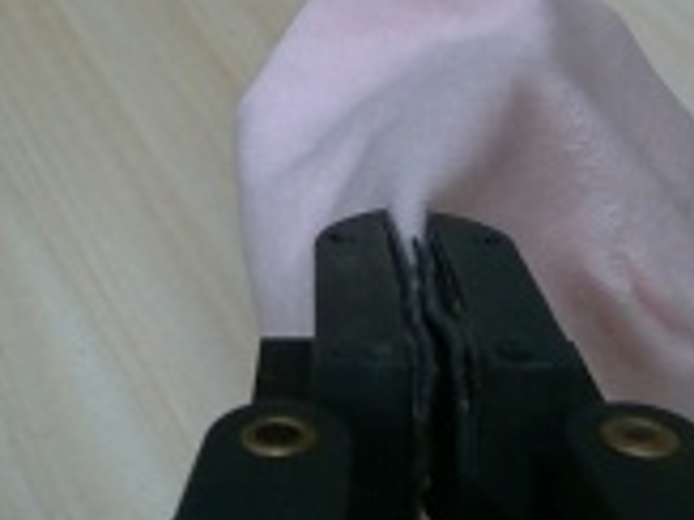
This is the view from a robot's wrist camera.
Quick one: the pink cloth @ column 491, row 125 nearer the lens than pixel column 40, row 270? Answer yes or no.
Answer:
Yes
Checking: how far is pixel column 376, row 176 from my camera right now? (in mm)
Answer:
Around 124 millimeters.
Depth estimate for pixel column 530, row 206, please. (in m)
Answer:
Pixel column 530, row 206 sits about 0.135 meters away.
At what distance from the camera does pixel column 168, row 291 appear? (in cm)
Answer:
Pixel column 168, row 291 sits about 20.9 centimeters away.
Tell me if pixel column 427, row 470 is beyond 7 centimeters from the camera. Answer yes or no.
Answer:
Yes
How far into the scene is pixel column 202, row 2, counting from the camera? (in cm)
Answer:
Roughly 23.3 centimeters from the viewpoint.
